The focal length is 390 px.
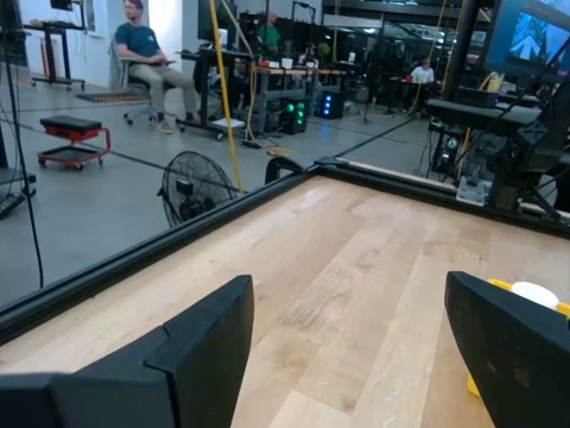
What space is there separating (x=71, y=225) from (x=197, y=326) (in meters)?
2.29

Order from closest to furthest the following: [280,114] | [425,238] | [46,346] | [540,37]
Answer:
[46,346] < [425,238] < [540,37] < [280,114]

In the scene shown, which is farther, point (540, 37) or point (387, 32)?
point (387, 32)

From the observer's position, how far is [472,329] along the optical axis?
0.09 m

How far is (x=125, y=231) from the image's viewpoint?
6.866 feet

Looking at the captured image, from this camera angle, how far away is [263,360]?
31.7 centimetres

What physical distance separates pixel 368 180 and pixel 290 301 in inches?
17.46

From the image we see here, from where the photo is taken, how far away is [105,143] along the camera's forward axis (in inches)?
136.68

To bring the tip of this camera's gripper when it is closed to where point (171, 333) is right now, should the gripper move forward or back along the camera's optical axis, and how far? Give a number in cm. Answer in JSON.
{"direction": "back", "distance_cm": 3.6}

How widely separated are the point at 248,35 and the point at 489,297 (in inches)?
176.94

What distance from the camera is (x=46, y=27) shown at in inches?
182.44

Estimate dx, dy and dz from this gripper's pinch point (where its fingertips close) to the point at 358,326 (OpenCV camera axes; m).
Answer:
(0.053, 0.089, 0.260)

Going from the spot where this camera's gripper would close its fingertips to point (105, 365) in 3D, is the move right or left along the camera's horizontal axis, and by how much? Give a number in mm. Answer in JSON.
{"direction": "left", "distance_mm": 46}

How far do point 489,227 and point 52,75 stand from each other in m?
5.58

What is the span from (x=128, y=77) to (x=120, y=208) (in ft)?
6.81

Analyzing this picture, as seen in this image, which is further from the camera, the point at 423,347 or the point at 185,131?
the point at 185,131

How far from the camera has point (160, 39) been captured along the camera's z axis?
14.827 ft

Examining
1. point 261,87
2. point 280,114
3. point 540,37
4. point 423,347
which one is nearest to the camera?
point 423,347

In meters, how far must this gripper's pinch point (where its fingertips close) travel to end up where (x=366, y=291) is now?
0.33

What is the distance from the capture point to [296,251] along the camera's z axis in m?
0.49

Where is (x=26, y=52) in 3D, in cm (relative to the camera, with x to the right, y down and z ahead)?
(-310.6, -194.2, 485.0)

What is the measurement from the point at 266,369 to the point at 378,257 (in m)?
0.25

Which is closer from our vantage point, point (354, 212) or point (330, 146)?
point (354, 212)

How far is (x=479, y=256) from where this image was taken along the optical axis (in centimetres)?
53.6

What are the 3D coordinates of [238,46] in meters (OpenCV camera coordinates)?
(-0.498, -1.802, 4.207)

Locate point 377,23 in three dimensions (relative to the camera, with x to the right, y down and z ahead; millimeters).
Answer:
(1108, -2284, 4543)

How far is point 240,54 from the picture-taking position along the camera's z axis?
4.00 m
